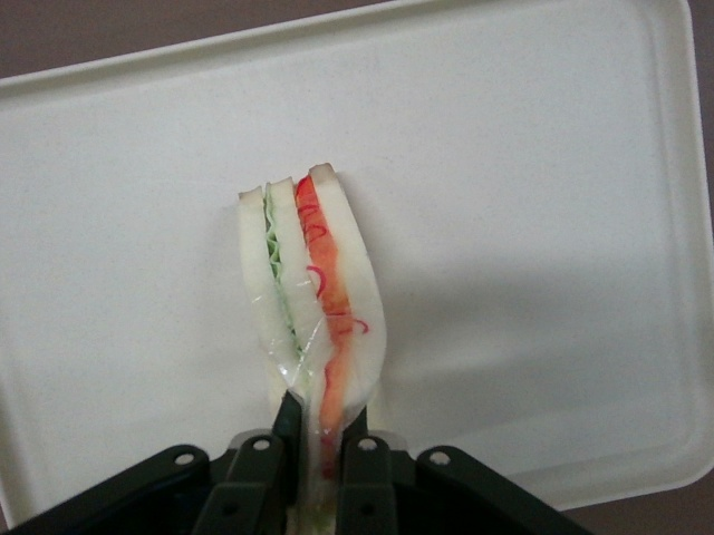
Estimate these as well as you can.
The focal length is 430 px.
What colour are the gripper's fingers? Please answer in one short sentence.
The gripper's fingers are black.
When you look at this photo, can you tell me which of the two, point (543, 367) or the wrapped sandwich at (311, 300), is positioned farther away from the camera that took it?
Point (543, 367)
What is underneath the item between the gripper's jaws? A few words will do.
A white tray
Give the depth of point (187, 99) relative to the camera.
8.3 in
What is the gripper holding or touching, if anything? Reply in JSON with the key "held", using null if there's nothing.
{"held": "wrapped sandwich"}
